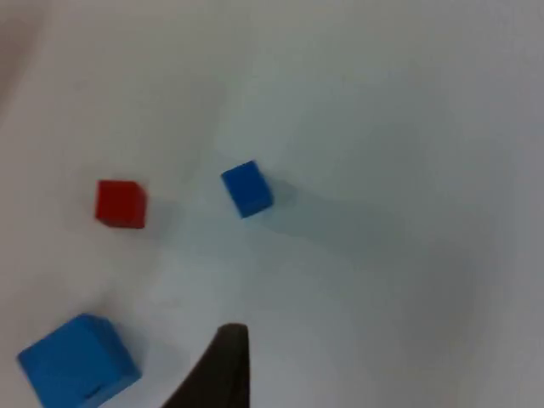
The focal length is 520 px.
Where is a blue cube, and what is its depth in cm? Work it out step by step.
Position in the image: (246, 184)
Edges: (237, 166), (259, 211)
Span in pixels = sqrt((259 - 237)**2 + (211 - 166)**2) = 50 px
Actual span ~ 3.8 cm
Depth = focal length * actual span / span in pixels = 520 * 3.8 / 50 = 39.5 cm
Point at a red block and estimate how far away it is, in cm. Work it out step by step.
Position in the image: (121, 200)
Edges: (96, 202), (145, 205)
Span in pixels = sqrt((145 - 96)**2 + (205 - 202)**2) = 49 px
Actual span ~ 3.6 cm
Depth = focal length * actual span / span in pixels = 520 * 3.6 / 49 = 38.2 cm
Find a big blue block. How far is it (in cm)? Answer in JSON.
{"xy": [80, 365], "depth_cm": 32.1}
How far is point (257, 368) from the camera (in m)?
0.365
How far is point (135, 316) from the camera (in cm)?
37.8
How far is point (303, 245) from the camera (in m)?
0.393
